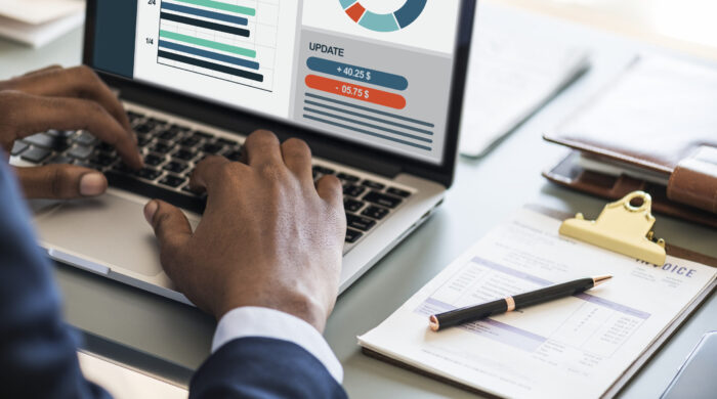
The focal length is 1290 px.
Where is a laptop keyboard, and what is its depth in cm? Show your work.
Position in the image: (180, 164)
Edge pixels: (17, 142), (402, 204)
Span in pixels = √((402 - 17)² + (204 - 142)²) = 390 px
True span ≈ 27.3 cm
Depth = focal length · true span / span in pixels = 1290 · 27.3 / 390 = 90.3 cm
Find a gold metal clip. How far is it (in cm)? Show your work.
Position in the image: (621, 229)
Edge pixels: (562, 222), (664, 240)
Span in pixels = √((664 - 562)² + (240 - 222)²) = 104 px
True span ≈ 6.8 cm
Depth = focal length · true span / span in pixels = 1290 · 6.8 / 104 = 84.3 cm
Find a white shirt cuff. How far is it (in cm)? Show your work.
Position in the image: (277, 331)
Edge pixels: (222, 317), (340, 363)
Span in pixels = √((340 - 222)² + (363 - 317)²) = 127 px
True span ≈ 6.8 cm
Depth = focal length · true span / span in pixels = 1290 · 6.8 / 127 = 69.1 cm
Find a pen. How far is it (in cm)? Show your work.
Position in the image: (512, 302)
Edge pixels: (428, 324), (610, 277)
Span in pixels = √((610 - 428)² + (324 - 277)²) = 188 px
True span ≈ 11.4 cm
Depth = focal length · true span / span in pixels = 1290 · 11.4 / 188 = 78.2 cm
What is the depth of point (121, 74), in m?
0.97
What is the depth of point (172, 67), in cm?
94.7
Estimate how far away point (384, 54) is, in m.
0.88
